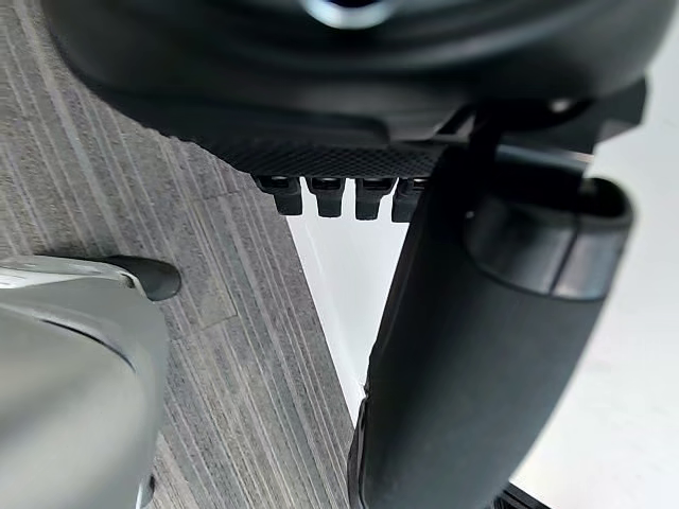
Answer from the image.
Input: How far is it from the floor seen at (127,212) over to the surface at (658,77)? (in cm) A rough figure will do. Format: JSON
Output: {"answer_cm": 59}
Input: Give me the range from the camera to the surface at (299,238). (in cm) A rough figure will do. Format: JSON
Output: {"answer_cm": 60}
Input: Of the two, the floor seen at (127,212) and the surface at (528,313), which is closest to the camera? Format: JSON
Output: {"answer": "surface at (528,313)"}
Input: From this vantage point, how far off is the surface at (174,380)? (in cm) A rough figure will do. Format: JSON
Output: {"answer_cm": 53}
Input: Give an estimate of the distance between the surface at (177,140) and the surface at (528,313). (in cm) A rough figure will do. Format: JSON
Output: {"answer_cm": 60}
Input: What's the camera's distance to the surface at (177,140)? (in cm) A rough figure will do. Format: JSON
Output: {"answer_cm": 51}
